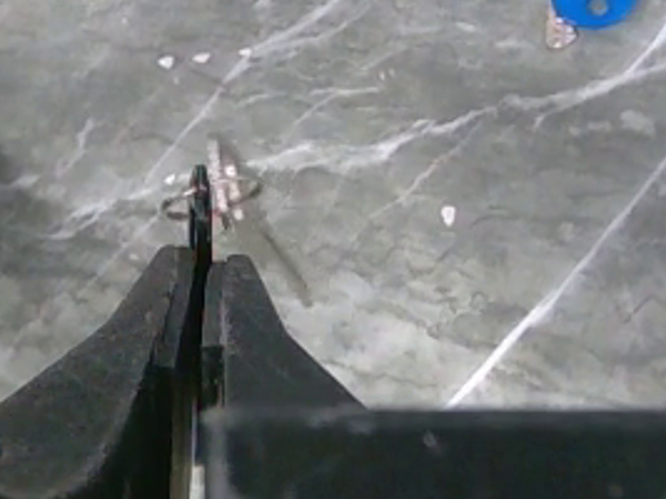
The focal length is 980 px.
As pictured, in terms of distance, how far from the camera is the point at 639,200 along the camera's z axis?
26.0 centimetres

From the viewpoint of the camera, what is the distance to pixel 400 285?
26.7cm

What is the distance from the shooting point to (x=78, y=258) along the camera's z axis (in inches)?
11.10

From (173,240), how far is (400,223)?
0.211ft

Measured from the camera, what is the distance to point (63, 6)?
292 millimetres

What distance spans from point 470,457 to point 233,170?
0.809 feet

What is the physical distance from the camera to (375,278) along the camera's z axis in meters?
0.268

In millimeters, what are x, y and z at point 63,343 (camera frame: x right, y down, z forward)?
(-78, 27, 280)

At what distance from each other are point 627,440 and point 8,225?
0.896ft

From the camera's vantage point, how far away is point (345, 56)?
276 millimetres

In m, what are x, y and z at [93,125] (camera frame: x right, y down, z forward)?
(-0.071, -0.037, 0.286)

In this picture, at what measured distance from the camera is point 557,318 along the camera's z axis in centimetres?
26.0

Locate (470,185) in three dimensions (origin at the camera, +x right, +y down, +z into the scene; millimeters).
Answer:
(36, -18, 267)

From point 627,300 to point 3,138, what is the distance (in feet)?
0.600

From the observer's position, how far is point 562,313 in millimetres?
260

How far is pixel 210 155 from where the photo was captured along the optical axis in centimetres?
27.9

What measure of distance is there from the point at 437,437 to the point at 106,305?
0.834ft
